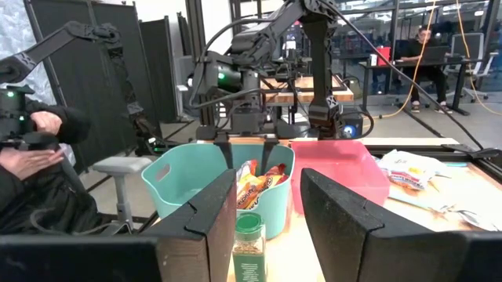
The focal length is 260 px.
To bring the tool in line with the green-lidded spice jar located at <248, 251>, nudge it left.
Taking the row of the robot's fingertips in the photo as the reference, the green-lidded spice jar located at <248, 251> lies below it.
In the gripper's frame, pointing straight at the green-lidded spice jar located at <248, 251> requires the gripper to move down.
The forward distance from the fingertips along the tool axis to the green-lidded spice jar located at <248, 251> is 15.8 cm.
